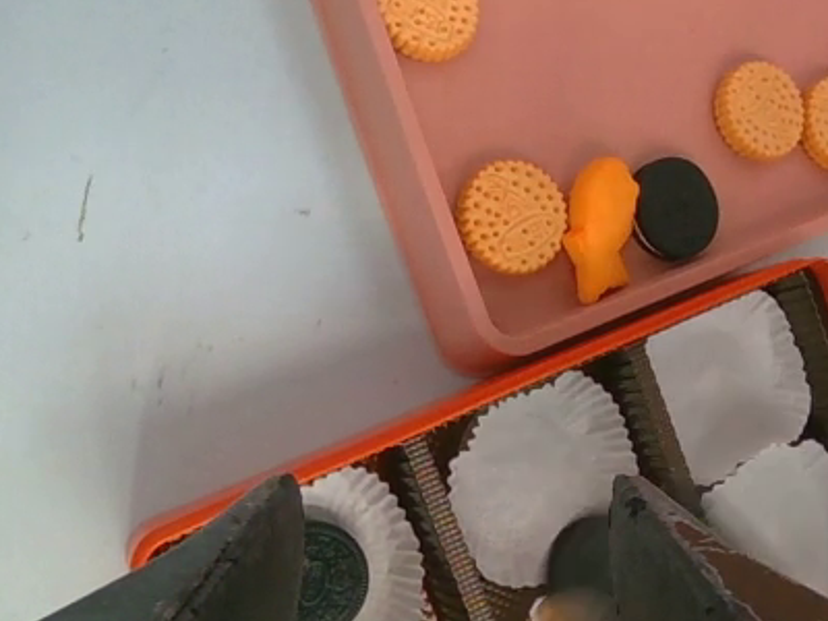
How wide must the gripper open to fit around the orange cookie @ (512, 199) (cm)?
4.7 centimeters.
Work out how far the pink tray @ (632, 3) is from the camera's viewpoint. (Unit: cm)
41.5 centimeters.
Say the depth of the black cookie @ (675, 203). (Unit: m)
0.401 meters.
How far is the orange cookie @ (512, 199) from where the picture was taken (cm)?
37.1 centimeters.
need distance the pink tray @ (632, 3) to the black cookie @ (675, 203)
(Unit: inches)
3.9 inches.
